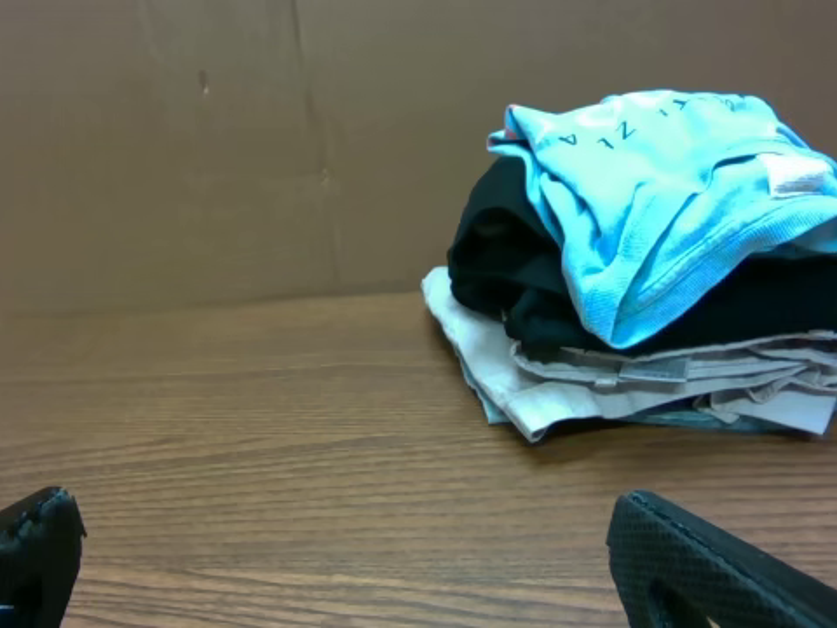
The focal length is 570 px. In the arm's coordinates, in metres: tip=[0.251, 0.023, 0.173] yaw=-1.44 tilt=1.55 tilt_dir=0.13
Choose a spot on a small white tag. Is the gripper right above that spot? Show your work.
Small white tag: pixel (799, 173)
Spot straight below the gripper: below the image
Offset right in the image ≈ 0.232 m
Offset up in the image ≈ 0.222 m
Image right, in the arm's axes = (cos(yaw), sin(yaw)) = (cos(-1.44), sin(-1.44)) = (0.130, -0.991)
Image up, in the arm's axes = (-sin(yaw), cos(yaw)) = (0.991, 0.130)
Move = offset right × image right + offset up × image up = 0.232 × (0.130, -0.991) + 0.222 × (0.991, 0.130) = (0.250, -0.201) m
New position = tip + move = (0.251, 0.023) + (0.250, -0.201) = (0.501, -0.178) m
Length of the move = √(0.250² + (-0.201)²) = 0.321 m
Lined up (within 0.02 m)? 0.321 ≥ 0.02, so no
